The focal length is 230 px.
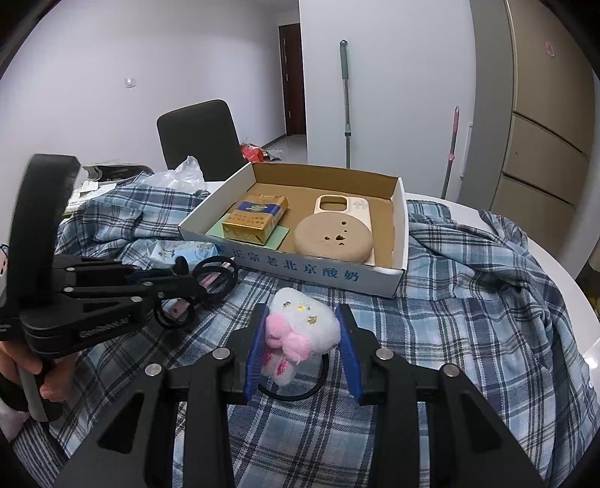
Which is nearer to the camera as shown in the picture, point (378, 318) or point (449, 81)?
point (378, 318)

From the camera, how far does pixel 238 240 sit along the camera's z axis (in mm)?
256

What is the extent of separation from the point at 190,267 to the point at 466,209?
43.1cm

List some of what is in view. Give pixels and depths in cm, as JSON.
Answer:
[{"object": "box", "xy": [319, 272], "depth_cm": 20.4}, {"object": "plaid cloth", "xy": [469, 319], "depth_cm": 16.5}, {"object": "plush", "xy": [302, 332], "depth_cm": 10.1}]

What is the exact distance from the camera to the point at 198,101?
5.792 ft

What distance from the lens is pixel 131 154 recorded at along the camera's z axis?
1.290 m

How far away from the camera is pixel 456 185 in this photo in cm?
108.5

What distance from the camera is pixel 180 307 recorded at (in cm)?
17.9

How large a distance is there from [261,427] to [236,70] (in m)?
3.118

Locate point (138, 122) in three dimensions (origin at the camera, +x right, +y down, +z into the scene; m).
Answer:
(-1.233, -0.984, 1.242)

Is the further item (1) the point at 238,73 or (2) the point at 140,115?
(1) the point at 238,73

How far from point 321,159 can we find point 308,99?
0.377 meters

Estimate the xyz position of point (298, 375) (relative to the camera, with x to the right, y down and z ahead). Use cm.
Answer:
(0.0, 9.1, 15.1)

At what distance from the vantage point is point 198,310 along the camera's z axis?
7.74 inches

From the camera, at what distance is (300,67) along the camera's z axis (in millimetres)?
2895

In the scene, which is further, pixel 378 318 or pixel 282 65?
pixel 282 65

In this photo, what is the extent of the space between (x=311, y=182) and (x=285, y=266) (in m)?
0.182

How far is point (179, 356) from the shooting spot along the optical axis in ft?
0.527
